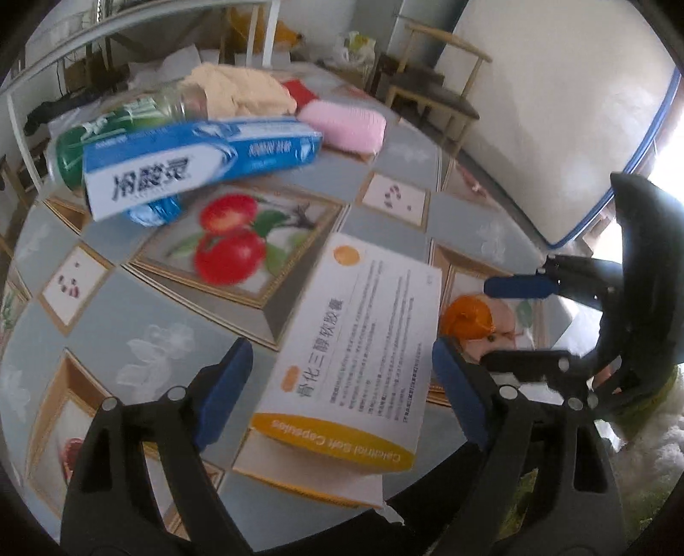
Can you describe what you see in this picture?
A white and yellow medicine box lies on a table covered with a fruit-patterned cloth, with a blue-and-white box, a green bottle and a pink item further back, and black gripper parts in the foreground.

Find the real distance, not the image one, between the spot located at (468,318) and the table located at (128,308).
around 8.6 in

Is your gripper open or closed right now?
Your question is about my gripper, and it is open.

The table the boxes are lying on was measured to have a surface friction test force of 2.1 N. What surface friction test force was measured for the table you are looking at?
2.1 N

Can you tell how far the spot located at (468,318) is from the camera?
around 6.1 in

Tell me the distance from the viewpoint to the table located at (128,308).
around 4.9 in

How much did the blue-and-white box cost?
I can't tell from the photo.

